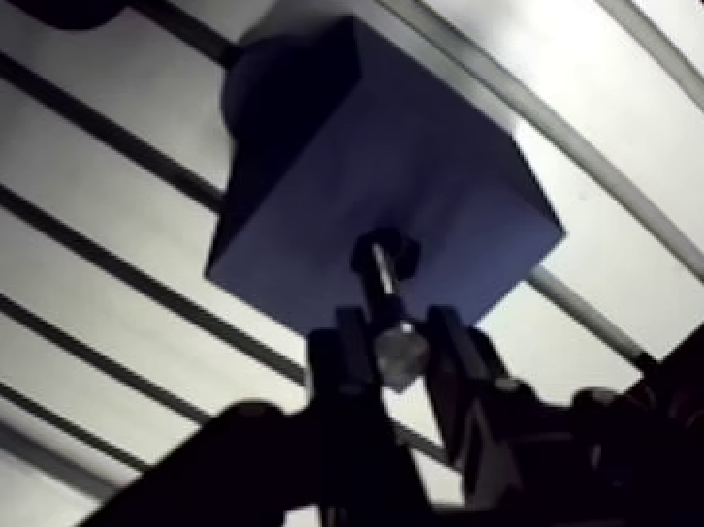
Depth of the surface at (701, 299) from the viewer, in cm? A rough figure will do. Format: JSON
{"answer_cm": 30}
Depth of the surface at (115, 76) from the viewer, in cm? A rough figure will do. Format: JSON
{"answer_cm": 25}
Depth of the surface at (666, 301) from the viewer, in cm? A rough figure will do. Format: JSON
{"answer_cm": 31}
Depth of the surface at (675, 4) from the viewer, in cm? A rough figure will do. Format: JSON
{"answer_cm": 24}
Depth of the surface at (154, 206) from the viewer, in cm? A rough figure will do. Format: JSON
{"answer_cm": 28}
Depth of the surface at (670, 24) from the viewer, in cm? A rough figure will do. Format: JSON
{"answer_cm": 24}
